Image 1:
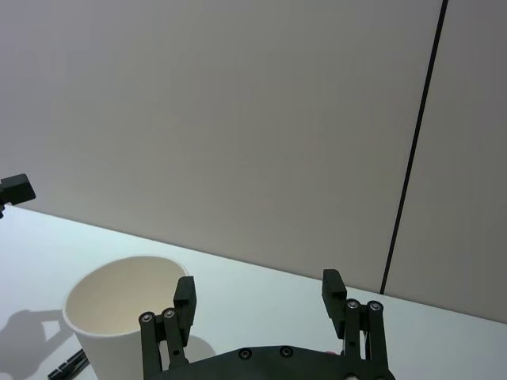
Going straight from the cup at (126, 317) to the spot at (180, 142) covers 22.4 cm.
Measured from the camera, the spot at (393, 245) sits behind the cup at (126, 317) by 8.4 cm.
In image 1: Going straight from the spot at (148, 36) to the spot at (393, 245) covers 37.5 cm.
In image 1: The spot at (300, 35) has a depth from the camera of 30.4 cm.
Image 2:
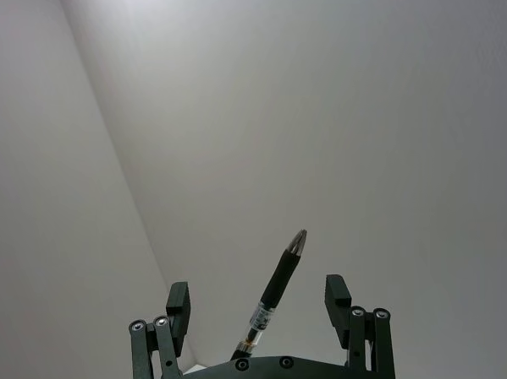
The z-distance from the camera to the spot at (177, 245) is 82.9 cm.
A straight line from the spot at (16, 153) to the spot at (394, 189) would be 83.3 cm long.
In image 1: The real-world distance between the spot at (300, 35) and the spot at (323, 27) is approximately 2.3 cm.
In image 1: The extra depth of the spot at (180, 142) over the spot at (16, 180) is 14.5 cm.
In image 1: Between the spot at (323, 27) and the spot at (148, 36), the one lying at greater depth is the spot at (148, 36).
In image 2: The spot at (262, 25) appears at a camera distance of 47.6 cm.
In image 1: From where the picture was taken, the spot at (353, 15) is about 28.0 cm away.
